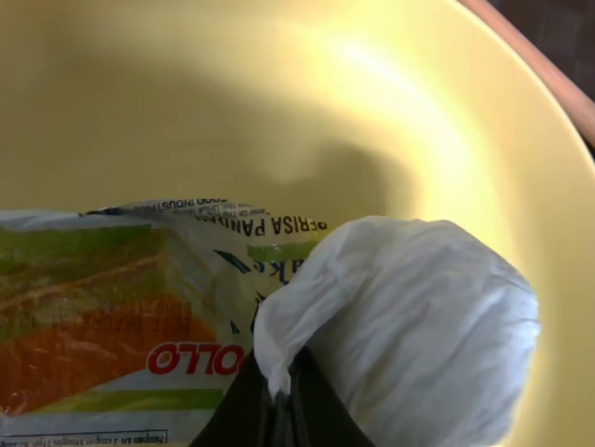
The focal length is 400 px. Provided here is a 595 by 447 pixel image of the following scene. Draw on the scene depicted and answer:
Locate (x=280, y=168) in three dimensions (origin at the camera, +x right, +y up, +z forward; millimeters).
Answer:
(-4, 14, 102)

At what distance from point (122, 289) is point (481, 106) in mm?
91

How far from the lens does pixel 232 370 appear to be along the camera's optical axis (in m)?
0.08

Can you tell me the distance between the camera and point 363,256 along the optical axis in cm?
8.4

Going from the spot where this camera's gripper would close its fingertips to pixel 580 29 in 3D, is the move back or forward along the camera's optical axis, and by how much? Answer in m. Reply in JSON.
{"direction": "forward", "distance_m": 0.018}

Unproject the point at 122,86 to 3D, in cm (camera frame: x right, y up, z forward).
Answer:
(-4.3, 3.3, 9.6)

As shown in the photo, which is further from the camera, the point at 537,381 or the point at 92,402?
the point at 537,381

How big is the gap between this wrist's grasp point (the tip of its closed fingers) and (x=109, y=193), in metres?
0.06

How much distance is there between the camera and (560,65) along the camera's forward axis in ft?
0.37

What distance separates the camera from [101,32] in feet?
0.29

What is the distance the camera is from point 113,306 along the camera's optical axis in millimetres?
81

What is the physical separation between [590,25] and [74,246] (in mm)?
143

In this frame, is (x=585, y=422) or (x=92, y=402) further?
(x=585, y=422)

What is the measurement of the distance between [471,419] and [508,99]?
0.224 ft

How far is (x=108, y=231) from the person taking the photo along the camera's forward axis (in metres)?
0.08

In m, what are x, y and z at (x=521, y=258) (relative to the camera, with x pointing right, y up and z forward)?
(0.057, -0.009, 0.106)

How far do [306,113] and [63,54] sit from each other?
58 millimetres

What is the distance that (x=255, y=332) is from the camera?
3.16 inches

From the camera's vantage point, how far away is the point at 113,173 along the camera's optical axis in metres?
0.10

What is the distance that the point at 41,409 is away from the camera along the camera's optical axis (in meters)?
0.08

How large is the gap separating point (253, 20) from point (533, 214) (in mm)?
82

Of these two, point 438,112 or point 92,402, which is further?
point 438,112

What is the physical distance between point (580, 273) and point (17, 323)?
0.415ft

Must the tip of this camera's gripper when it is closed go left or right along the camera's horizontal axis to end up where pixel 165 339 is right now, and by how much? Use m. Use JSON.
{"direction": "left", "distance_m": 0.021}

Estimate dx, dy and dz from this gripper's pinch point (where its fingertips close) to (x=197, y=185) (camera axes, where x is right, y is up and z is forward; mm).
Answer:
(-18, 43, 4)
